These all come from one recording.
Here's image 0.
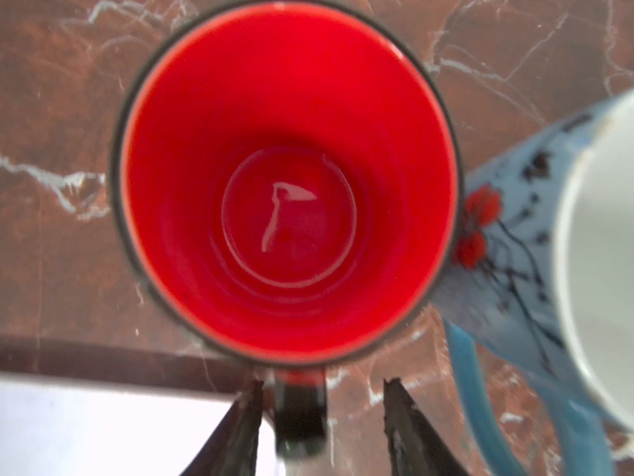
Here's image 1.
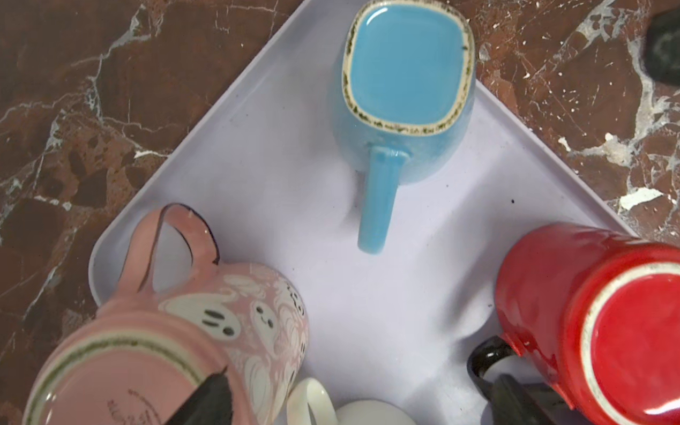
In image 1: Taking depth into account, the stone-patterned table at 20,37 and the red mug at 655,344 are 0.419 m apart.
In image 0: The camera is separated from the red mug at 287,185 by 0.144 m.
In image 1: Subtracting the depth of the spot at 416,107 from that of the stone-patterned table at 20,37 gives 0.133 m.
